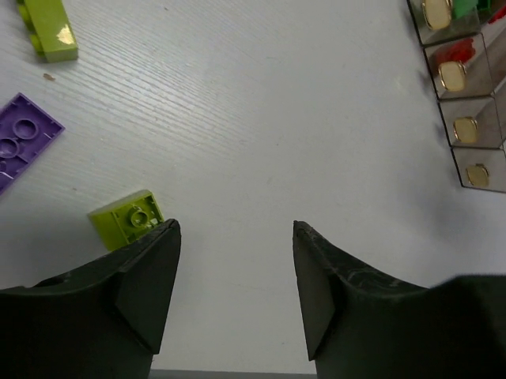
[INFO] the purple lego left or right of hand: left
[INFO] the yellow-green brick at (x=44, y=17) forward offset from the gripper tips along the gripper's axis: 11.2 cm
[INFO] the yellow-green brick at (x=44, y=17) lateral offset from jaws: 11.5 cm left
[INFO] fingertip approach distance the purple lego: 7.1 cm
